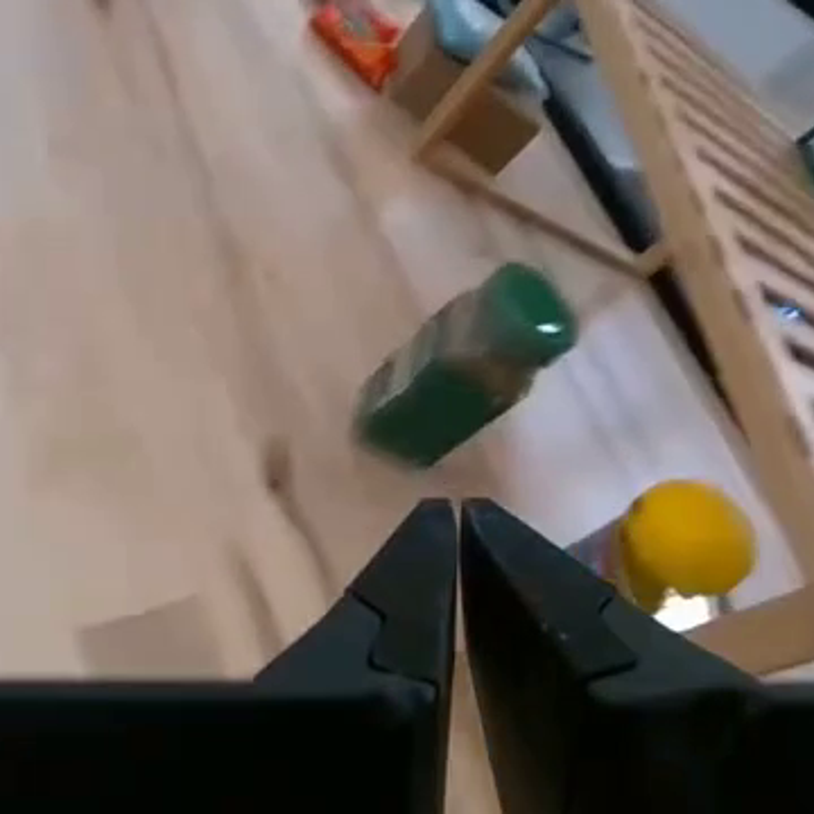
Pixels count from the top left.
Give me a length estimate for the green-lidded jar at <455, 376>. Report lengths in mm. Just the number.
109
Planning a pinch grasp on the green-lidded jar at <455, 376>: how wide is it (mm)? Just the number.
50
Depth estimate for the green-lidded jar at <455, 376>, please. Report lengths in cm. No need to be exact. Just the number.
31
